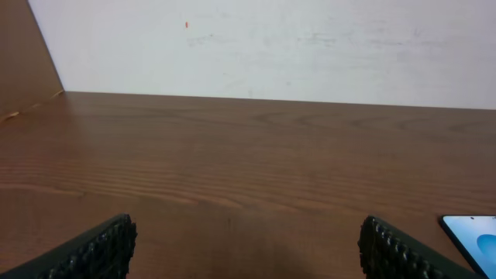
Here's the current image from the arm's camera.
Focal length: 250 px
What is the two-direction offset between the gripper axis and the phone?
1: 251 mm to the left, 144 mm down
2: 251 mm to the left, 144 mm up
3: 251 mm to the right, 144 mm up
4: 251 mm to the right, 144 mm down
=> 4: 251 mm to the right, 144 mm down
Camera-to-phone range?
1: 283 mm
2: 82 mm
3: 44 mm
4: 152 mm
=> 1: 283 mm
